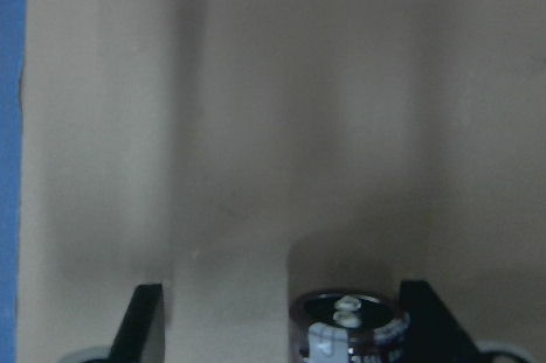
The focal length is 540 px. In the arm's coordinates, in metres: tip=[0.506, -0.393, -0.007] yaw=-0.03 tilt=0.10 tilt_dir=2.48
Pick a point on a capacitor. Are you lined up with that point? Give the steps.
Capacitor: at (348, 333)
Where the gripper would land: (278, 307)
Offset right in the image ≈ 0.016 m
Offset up in the image ≈ 0.007 m (as if seen from straight overhead; perspective puts the point's pixel below the landing spot)
Image right, in the arm's axes = (cos(yaw), sin(yaw)) = (cos(-0.03), sin(-0.03)) = (1.000, -0.030)
Image up, in the arm's axes = (-sin(yaw), cos(yaw)) = (0.030, 1.000)
Move = offset right * image right + offset up * image up = 0.016 * (1.000, -0.030) + 0.007 * (0.030, 1.000) = (0.016, 0.007) m
Goal = tip + move = (0.506, -0.393) + (0.016, 0.007) = (0.522, -0.386) m
Distance to move = sqrt(0.016^2 + 0.007^2) = 0.017 m
Lined up (within 0.02 m)? 0.017 < 0.02, so yes
